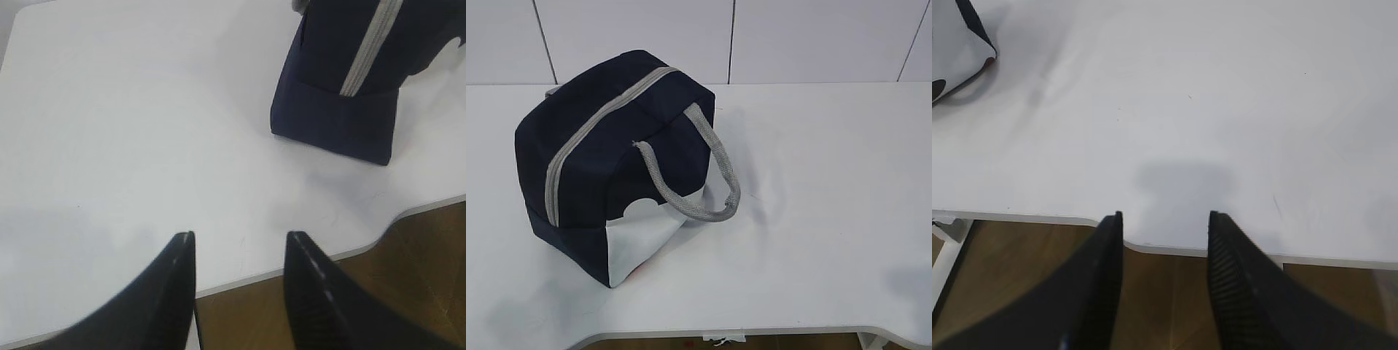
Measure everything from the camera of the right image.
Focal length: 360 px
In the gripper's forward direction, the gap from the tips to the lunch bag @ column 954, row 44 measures 37.2cm.
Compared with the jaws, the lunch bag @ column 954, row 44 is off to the left.
